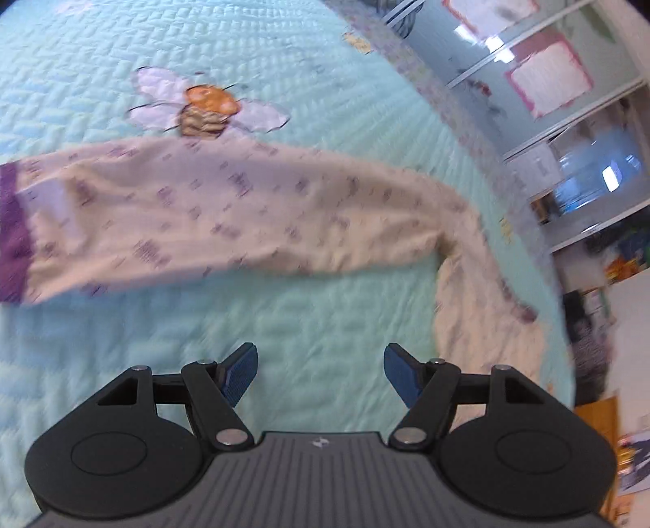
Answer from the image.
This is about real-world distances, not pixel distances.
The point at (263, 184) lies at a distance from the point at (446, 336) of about nine inches.
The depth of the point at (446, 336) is eleven inches.
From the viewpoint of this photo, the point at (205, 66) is nine inches away.
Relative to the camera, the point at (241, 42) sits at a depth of eleven inches.
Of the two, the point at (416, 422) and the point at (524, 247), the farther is the point at (524, 247).
